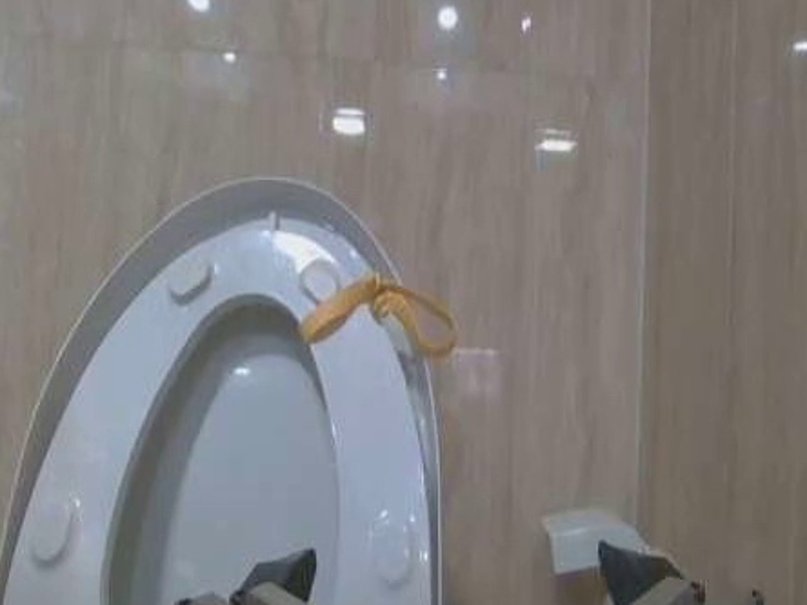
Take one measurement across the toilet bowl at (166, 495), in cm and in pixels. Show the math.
Actual size: about 37.6 cm
Endpoints: (13, 495), (437, 495)
Apparent size = 437 - 13 = 424 px
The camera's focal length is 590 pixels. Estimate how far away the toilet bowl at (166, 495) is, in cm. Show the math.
Distance from the camera = focal length * actual size / apparent size = 590 * 37.6 / 424 = 52.3 cm
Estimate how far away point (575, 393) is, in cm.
67.4
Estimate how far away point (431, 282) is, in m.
0.701
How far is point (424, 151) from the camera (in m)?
0.715
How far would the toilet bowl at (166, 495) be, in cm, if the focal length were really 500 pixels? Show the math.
Distance from the camera = focal length * actual size / apparent size = 500 * 37.6 / 424 = 44.3 cm
